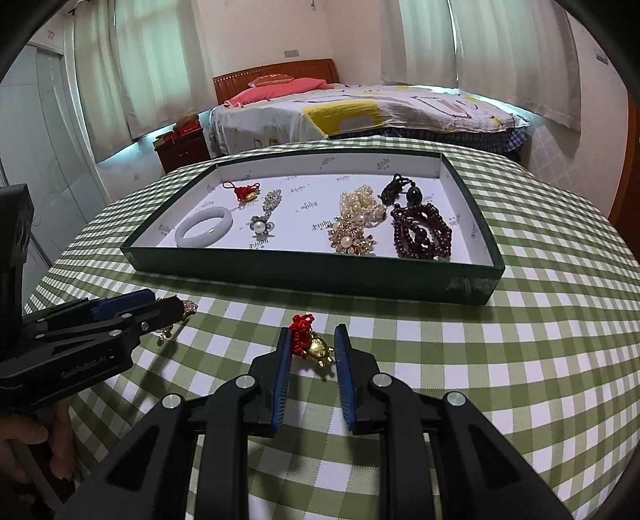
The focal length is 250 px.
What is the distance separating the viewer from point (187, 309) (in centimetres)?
17.0

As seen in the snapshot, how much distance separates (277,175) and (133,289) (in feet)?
0.794

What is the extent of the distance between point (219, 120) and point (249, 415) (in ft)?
6.694

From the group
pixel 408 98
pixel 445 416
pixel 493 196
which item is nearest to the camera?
pixel 445 416

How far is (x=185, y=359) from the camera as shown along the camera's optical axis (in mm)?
142

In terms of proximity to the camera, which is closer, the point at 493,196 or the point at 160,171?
the point at 493,196

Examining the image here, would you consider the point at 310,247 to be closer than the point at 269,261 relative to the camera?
No

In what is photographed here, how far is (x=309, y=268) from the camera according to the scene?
0.150 meters

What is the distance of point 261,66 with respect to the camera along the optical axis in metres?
1.805

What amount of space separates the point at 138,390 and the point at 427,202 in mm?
307

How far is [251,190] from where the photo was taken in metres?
0.291

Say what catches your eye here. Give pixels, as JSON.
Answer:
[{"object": "red knotted cord", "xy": [301, 329]}]

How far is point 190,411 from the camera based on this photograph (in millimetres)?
68

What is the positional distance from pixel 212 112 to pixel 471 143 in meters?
2.137

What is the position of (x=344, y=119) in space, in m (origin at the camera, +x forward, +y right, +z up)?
(0.522, 0.082, 0.390)

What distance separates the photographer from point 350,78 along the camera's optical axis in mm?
2023

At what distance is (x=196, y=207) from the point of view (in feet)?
1.012

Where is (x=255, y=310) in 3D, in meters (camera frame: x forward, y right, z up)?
(0.164, -0.038, -0.024)
